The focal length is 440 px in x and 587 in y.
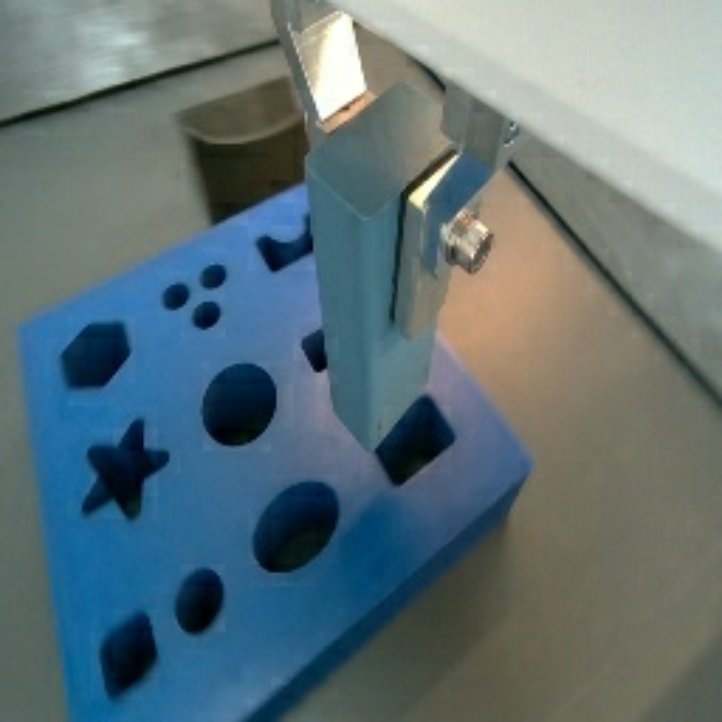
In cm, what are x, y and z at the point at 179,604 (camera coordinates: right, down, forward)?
(-8.0, 8.4, 20.3)

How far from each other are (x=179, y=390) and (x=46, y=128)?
1.227 ft

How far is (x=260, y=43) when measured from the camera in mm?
546

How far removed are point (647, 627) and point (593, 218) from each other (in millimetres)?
244

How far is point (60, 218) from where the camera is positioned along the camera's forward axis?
0.402m

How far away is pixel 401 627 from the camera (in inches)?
9.50

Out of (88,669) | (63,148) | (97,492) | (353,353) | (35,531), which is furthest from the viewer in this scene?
(63,148)

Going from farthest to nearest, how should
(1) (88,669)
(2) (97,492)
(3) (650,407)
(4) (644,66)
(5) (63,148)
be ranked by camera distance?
(5) (63,148) > (3) (650,407) > (2) (97,492) > (1) (88,669) > (4) (644,66)

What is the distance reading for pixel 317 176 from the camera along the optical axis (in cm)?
12.0

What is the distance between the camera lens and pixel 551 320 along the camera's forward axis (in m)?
0.342

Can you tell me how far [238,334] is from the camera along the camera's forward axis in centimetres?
27.3

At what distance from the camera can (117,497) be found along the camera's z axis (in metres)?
0.252

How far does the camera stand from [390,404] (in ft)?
0.594

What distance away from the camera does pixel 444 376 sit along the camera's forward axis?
10.18 inches

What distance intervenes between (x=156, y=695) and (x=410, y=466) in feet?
0.541

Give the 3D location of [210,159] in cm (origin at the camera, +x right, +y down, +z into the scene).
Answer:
(-11.3, -12.2, 35.0)

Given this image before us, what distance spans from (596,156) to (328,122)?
0.282 feet

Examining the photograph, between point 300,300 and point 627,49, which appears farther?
point 300,300

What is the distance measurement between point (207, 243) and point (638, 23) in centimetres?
29.0

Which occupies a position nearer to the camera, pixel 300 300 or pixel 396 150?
pixel 396 150

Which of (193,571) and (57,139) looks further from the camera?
(57,139)

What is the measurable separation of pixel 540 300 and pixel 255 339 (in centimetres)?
22.6

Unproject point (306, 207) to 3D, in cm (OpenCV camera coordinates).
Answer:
(-3.5, -8.8, 33.0)
